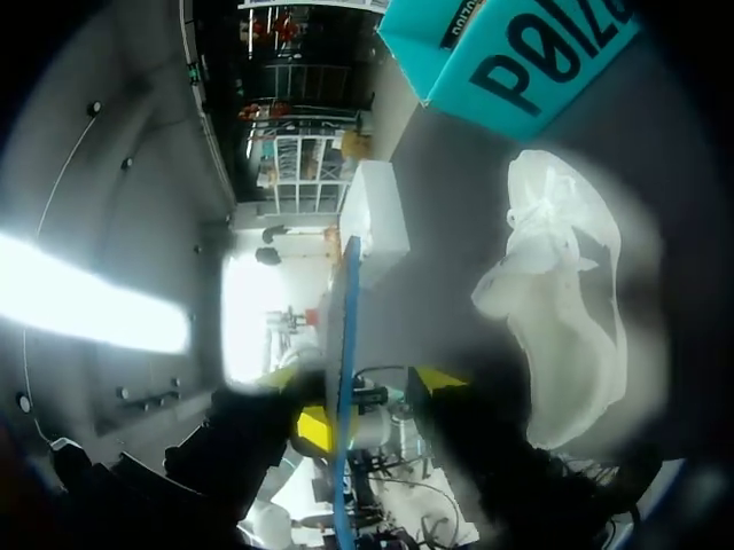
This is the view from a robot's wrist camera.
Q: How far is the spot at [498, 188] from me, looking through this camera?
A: 292 mm from the camera.
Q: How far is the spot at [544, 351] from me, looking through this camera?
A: 160 mm from the camera.
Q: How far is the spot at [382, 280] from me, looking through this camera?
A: 803 mm from the camera.
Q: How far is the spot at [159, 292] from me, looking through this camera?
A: 2746 mm from the camera.
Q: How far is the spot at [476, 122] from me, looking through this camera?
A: 205 mm from the camera.
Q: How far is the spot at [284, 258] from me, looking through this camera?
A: 5054 mm from the camera.
